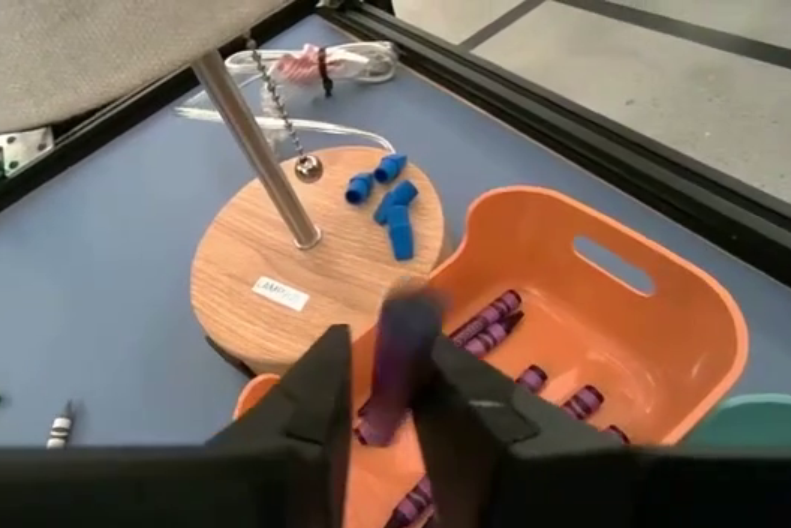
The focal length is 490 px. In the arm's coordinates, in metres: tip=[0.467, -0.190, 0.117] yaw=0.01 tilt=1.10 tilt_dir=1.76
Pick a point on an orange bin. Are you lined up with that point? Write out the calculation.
Orange bin: pixel (634, 324)
Where the gripper would land if it went straight down: (455, 495)
Gap right in the image ≈ 0.079 m
Gap up in the image ≈ 0.047 m
Image right, in the arm's axes = (cos(yaw), sin(yaw)) = (cos(0.01), sin(0.01)) = (1.000, 0.010)
Image up, in the arm's axes = (-sin(yaw), cos(yaw)) = (-0.010, 1.000)
Move = gap right · image right + gap up · image up = 0.079 · (1.000, 0.010) + 0.047 · (-0.010, 1.000) = (0.079, 0.048) m
Target = tip + move = (0.467, -0.190) + (0.079, 0.048) = (0.546, -0.142) m
Length of the move = √(0.079² + 0.048²) = 0.092 m
Lined up (within 0.02 m)? 0.092 ≥ 0.02, so no
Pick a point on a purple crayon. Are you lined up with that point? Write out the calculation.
Purple crayon: pixel (397, 360)
Where the gripper would land if it went straight down: (455, 495)
Gap right in the image ≈ 0.007 m (as if seen from straight overhead; perspective puts the point's pixel left of the landing spot)
Gap up in the image ≈ -0.012 m (as if seen from straight overhead; perspective puts the point's pixel above the landing spot)
Image right, in the arm's axes = (cos(yaw), sin(yaw)) = (cos(0.01), sin(0.01)) = (1.000, 0.010)
Image up, in the arm's axes = (-sin(yaw), cos(yaw)) = (-0.010, 1.000)
Move = gap right · image right + gap up · image up = 0.007 · (1.000, 0.010) + (-0.012) · (-0.010, 1.000) = (0.007, -0.012) m
Target = tip + move = (0.467, -0.190) + (0.007, -0.012) = (0.474, -0.202) m
Length of the move = √(0.007² + (-0.012)²) = 0.014 m
Lined up (within 0.02 m)? 0.014 < 0.02, so yes
